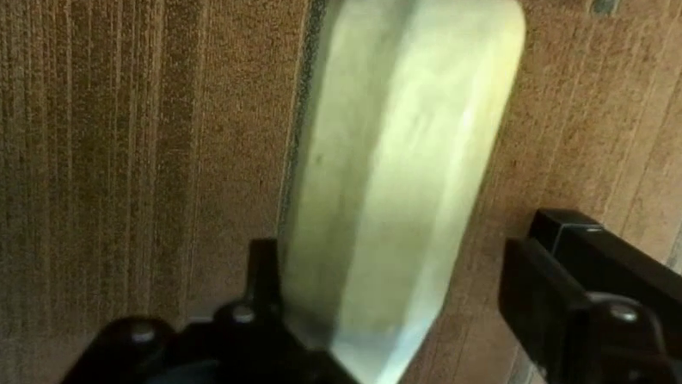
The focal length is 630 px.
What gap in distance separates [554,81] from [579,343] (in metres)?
1.126

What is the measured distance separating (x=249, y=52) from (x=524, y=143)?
56.3cm

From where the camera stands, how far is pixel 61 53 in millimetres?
842

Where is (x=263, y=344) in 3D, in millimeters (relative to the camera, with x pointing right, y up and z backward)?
(-14, -27, -110)

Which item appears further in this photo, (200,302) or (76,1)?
(200,302)

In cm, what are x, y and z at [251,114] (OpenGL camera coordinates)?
(-14.1, 12.1, -98.4)

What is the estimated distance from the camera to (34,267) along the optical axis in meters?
0.947

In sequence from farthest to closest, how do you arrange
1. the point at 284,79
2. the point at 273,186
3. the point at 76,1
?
the point at 273,186
the point at 284,79
the point at 76,1

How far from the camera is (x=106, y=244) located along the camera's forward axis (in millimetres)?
976

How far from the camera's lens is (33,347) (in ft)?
3.286

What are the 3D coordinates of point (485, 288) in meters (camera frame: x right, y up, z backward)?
(0.294, -0.198, -1.334)

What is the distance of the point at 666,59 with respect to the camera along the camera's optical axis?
127.4 cm

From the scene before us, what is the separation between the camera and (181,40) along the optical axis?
2.951 ft

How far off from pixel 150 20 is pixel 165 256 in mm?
382

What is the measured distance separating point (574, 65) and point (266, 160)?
59.4 centimetres

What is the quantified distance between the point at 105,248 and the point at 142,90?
0.265 m

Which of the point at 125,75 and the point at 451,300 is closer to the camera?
the point at 125,75

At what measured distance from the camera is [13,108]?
2.772ft

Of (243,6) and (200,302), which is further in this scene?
(200,302)

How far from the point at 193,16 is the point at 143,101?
143 mm

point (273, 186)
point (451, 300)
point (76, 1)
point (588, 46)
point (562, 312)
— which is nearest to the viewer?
point (562, 312)

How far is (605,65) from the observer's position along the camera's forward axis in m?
1.222

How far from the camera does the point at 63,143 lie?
89.0 centimetres
